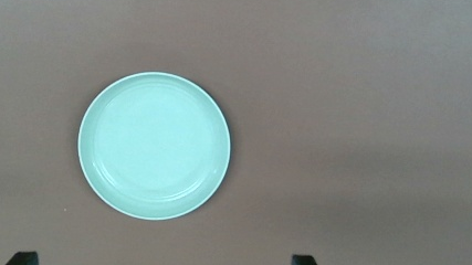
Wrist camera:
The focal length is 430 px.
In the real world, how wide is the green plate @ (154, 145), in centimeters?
19.8
